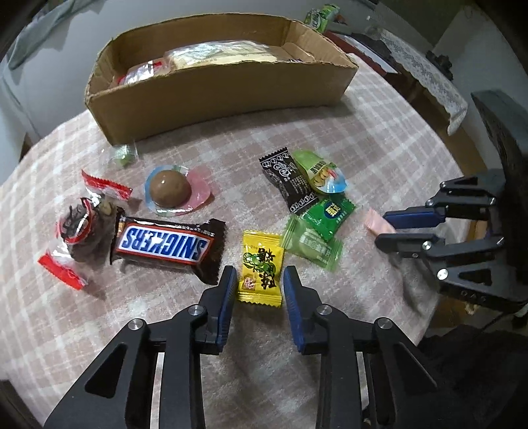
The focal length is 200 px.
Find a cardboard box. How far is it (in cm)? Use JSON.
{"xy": [224, 89], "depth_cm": 13.6}
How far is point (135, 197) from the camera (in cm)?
13.3
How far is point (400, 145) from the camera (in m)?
0.214
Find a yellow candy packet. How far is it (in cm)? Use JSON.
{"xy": [261, 266], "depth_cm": 12.5}
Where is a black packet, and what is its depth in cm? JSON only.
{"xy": [290, 180], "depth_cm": 14.8}
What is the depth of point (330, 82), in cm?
16.2
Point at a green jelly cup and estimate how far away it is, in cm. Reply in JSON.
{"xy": [325, 172], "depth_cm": 14.4}
